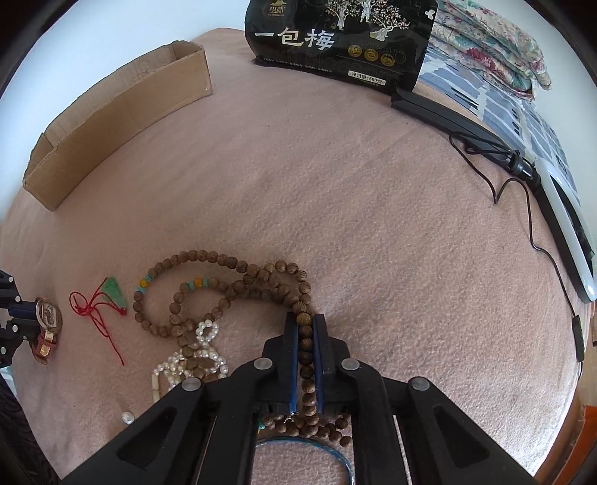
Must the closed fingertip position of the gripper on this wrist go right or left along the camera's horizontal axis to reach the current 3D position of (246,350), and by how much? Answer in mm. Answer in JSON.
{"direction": "left", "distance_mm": 30}

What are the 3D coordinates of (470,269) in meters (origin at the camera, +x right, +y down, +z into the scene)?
(0.124, 0.008, 0.134)

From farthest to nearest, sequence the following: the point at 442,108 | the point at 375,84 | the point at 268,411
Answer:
1. the point at 375,84
2. the point at 442,108
3. the point at 268,411

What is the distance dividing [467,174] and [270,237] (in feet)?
0.655

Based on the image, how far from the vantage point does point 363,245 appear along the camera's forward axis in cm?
13.8

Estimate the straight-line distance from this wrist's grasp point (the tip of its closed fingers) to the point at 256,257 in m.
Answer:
0.046

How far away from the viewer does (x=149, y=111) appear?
170 mm

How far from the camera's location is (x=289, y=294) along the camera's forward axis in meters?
0.122

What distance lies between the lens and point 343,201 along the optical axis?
150 millimetres

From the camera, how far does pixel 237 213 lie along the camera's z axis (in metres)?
0.144

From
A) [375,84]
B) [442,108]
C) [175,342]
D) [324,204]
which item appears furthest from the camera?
[375,84]

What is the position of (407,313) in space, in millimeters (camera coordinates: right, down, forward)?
(64, 32, 123)

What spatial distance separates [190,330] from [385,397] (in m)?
0.105

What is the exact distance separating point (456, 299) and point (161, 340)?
0.618 ft

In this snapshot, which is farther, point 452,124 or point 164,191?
point 452,124

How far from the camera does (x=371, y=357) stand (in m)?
0.113

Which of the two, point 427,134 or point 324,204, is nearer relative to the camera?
point 324,204

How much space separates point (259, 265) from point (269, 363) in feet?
0.215

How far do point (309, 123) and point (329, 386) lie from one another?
201 millimetres

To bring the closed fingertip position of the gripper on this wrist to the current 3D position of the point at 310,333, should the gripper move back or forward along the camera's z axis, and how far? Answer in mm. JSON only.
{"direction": "back", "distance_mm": 23}

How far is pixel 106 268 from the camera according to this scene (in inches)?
5.01

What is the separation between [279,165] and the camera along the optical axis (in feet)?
0.526

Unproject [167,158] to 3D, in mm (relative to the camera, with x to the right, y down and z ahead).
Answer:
(-118, -90, 166)

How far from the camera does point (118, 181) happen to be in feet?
0.518

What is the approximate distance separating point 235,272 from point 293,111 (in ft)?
0.539

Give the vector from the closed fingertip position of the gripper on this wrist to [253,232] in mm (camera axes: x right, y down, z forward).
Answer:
(-30, -53, 10)

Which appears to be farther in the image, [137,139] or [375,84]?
[375,84]
